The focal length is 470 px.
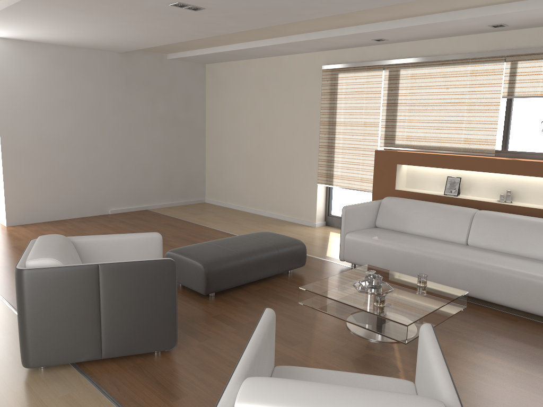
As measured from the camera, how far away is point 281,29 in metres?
5.54

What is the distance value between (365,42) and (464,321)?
11.8 feet

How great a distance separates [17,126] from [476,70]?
5.85m

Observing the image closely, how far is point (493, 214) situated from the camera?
4.54 m

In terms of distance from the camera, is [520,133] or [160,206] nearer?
[520,133]

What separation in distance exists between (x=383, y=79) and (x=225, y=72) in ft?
9.84

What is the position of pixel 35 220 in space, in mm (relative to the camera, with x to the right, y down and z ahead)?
(-3388, 247, 6744)

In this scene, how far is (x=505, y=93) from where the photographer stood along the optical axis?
4909 millimetres

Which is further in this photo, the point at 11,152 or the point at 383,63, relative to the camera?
the point at 11,152

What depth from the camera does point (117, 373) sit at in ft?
9.29

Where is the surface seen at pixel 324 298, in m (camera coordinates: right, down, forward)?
(0.38, 0.68, 3.37)

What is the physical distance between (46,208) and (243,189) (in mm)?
3055

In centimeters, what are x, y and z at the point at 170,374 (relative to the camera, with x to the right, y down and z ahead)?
(-61, 103, 284)

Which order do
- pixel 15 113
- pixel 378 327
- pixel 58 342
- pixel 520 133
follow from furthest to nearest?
1. pixel 15 113
2. pixel 520 133
3. pixel 378 327
4. pixel 58 342

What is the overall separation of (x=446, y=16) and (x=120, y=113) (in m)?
5.02

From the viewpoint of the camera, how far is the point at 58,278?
2.72 meters

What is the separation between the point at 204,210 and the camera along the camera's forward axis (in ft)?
26.3

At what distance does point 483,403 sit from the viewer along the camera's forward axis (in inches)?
104

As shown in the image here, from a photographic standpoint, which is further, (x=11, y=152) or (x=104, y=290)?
(x=11, y=152)

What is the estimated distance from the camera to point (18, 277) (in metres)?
2.67

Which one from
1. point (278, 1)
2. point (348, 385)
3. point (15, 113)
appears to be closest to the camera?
point (348, 385)

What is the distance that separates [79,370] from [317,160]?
4669mm

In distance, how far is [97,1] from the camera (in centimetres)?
408
